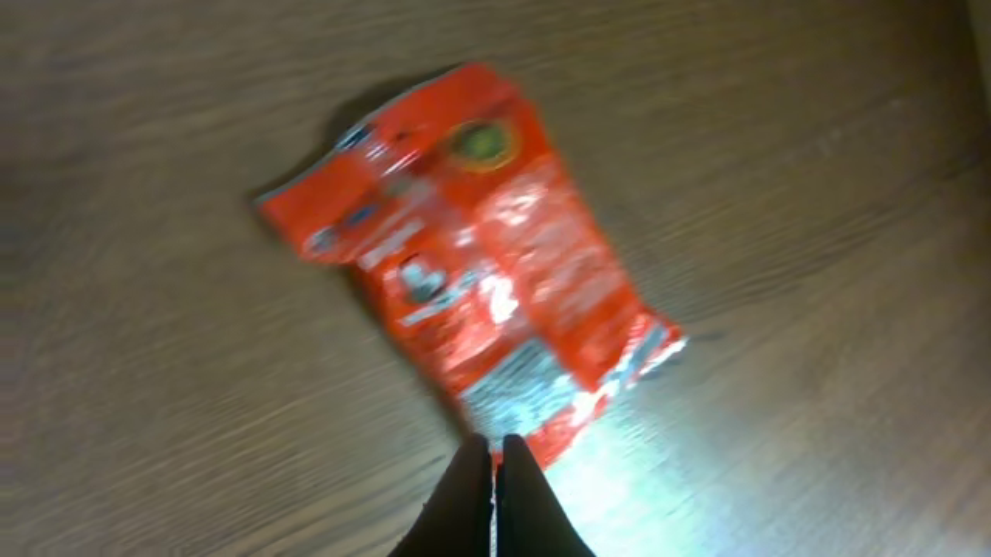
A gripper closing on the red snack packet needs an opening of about 9.6cm.
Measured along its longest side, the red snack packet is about 15.5cm.
